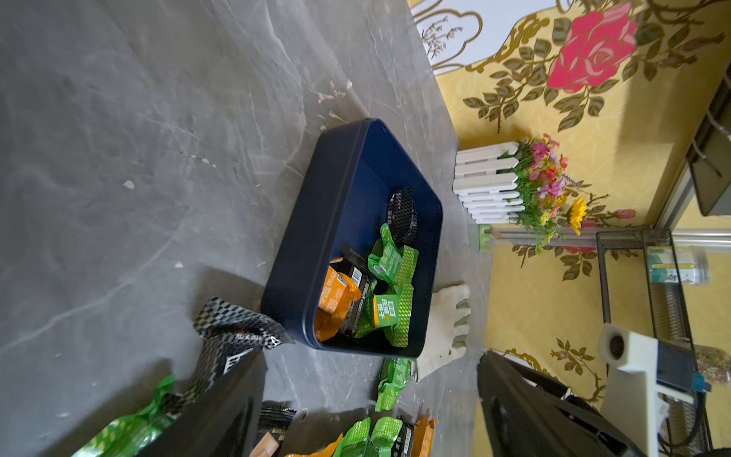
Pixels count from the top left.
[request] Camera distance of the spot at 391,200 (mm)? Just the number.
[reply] 332
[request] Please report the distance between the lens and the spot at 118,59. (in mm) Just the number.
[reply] 137
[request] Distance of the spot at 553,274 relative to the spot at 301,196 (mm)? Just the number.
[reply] 856
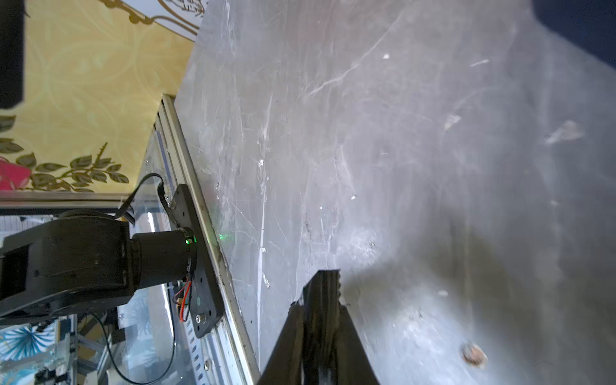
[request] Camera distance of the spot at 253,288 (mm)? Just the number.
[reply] 224
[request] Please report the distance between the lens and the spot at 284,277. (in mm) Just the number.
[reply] 196
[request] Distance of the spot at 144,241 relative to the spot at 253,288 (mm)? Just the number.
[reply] 149
